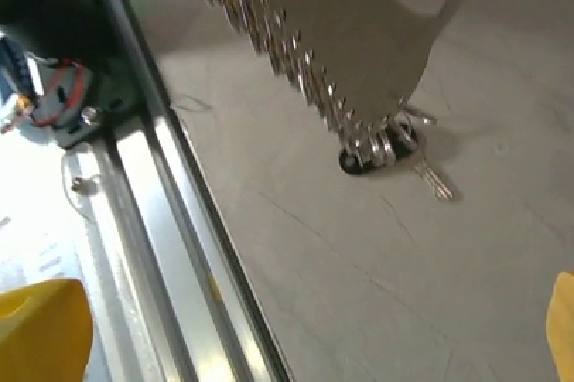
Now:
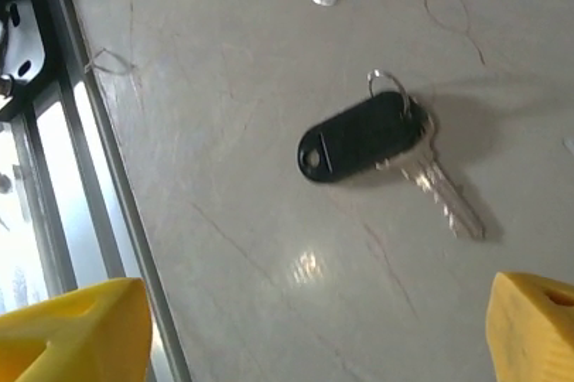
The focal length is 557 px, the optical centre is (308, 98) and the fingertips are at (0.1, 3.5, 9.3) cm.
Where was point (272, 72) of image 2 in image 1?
[319, 112]
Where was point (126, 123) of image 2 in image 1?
[204, 143]
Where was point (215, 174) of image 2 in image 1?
[277, 174]
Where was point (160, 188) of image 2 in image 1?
[233, 184]
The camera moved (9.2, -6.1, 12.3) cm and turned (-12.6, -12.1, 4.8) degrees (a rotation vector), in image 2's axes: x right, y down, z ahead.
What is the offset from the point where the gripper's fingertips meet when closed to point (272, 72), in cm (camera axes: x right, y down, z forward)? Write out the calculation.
Match in image 1: (319, 112)
Lens distortion: small
With the camera's turn undone = (319, 112) rotated by (12.6, 12.1, -4.8) degrees = (437, -20)
Shift in x = 437 - 272 = 165 px
Pixels from centre = 437 - 308 = 129 px
Depth = (focal length * move right - pixels from centre * move ahead) / shift = (557 * 9.2 - 129 * 12.3) / 165 = (5124.4 - 1586.7) / 165 = 3537.7 / 165 = 21.4 cm
Right of the camera = (x - centre x) * depth / focal length = (272 - 308) * 21.4 / 557 = -1.4 cm
Down from the camera = (y - centre y) * depth / focal length = (72 - 98) * 21.4 / 557 = -1.0 cm
From the fingertips = (right, down, depth) - fingertips = (-1.4, -1.0, 21.4) - (0.1, 3.5, 9.3) = (-1.5, -4.5, 12.1) cm
Between the fingers? no
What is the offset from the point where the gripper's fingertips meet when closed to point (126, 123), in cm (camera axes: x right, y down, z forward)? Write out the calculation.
Match in image 1: (204, 143)
Lens distortion: small
With the camera's turn undone = (204, 143) rotated by (12.6, 12.1, -4.8) degrees = (322, 23)
Shift in x = 322 - 126 = 196 px
Pixels from centre = 322 - 308 = 14 px
Depth = (focal length * move right - pixels from centre * move ahead) / shift = (557 * 9.2 - 14 * 12.3) / 196 = (5124.4 - 172.2) / 196 = 4952.2 / 196 = 25.3 cm
Right of the camera = (x - centre x) * depth / focal length = (126 - 308) * 25.3 / 557 = -8.3 cm
Down from the camera = (y - centre y) * depth / focal length = (123 - 98) * 25.3 / 557 = 1.1 cm
From the fingertips = (right, down, depth) - fingertips = (-8.3, 1.1, 25.3) - (0.1, 3.5, 9.3) = (-8.4, -2.4, 16.0) cm
Between the fingers? no
